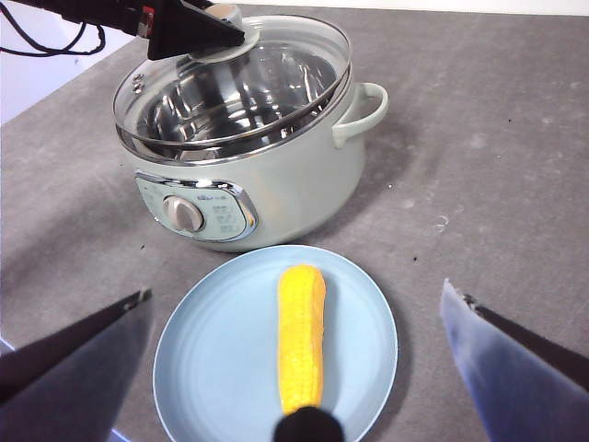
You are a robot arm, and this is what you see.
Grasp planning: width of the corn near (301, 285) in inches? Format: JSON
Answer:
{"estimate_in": 1.3}
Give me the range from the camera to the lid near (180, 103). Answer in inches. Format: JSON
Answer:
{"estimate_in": 18.4}
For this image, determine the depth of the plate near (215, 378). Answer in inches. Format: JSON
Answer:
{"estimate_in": 13.5}
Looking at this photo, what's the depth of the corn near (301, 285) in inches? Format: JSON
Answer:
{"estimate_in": 13.9}
